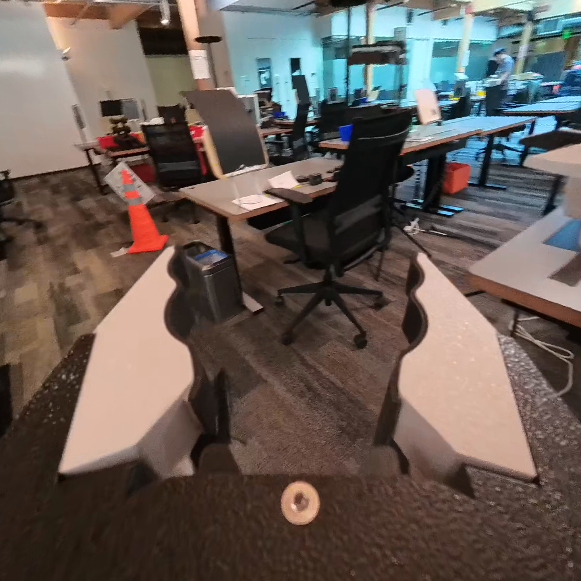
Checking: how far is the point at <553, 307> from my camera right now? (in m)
It's 0.606 m away.
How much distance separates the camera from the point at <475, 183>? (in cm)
397.5 cm from the camera.
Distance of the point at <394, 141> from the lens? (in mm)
Its depth is about 1259 mm.
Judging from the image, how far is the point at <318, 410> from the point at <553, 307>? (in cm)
They're about 98.4 cm apart.
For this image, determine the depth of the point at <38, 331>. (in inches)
Somewhere near 79.9 in.
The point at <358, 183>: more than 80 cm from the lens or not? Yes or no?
Yes.
